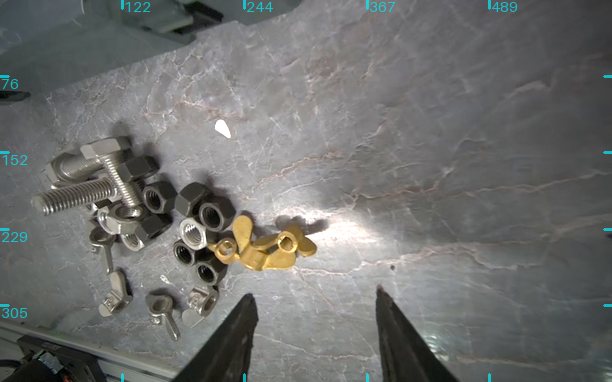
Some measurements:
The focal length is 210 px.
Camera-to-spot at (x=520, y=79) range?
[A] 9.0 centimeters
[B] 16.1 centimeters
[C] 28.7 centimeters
[A]
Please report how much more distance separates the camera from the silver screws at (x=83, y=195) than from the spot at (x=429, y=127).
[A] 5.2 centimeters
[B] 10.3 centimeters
[A]
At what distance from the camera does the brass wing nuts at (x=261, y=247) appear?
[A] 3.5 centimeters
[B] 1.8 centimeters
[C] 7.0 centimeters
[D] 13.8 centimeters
[D]
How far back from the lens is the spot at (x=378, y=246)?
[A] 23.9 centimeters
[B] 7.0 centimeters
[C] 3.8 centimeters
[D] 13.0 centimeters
[D]
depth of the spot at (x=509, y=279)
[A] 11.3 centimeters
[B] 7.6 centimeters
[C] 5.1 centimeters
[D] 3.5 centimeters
[A]
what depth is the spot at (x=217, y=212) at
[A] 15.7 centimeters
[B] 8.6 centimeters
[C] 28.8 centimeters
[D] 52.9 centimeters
[A]
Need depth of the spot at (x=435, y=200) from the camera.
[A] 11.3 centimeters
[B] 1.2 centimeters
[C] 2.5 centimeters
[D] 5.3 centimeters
[A]
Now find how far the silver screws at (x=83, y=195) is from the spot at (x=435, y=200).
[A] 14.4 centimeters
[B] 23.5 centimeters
[B]
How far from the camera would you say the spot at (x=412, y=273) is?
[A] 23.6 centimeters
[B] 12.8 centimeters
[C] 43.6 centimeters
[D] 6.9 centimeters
[B]
